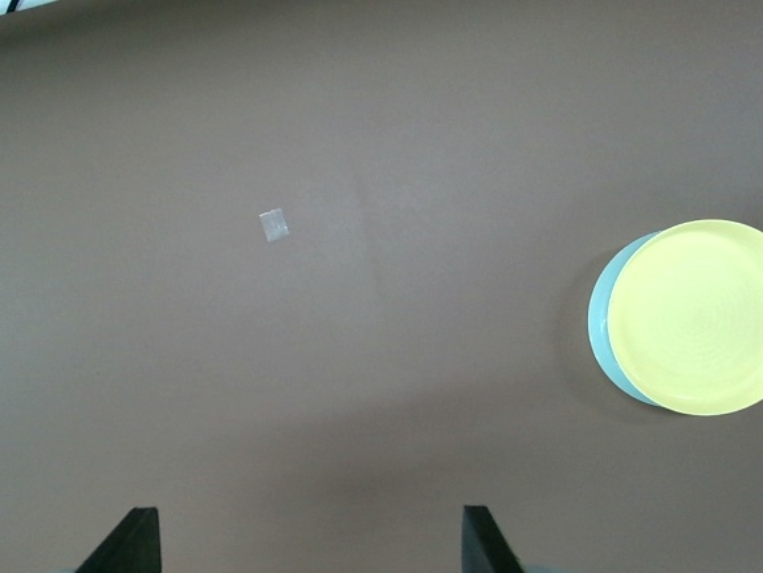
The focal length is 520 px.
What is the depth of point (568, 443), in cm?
53.0
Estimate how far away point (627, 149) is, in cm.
50.7
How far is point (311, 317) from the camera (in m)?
0.536
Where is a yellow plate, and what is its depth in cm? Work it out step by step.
Pixel: (685, 315)
Endpoints: (685, 223), (685, 413)
Apparent span = 413 - 223 = 190 px
Real span ≈ 18.6 cm
Depth = focal length × real span / apparent span = 520 × 18.6 / 190 = 50.9 cm
